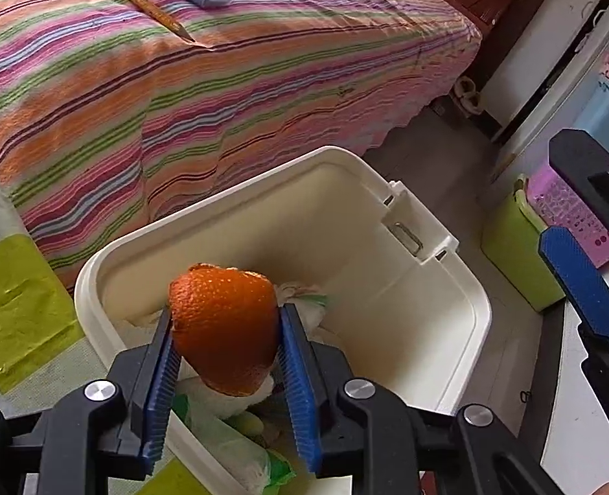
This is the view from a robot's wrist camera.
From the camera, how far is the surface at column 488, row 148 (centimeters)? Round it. 186 cm
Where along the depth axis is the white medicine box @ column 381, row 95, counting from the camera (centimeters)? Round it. no white medicine box in this image
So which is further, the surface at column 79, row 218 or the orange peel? the surface at column 79, row 218
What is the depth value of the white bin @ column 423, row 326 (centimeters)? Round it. 29 cm
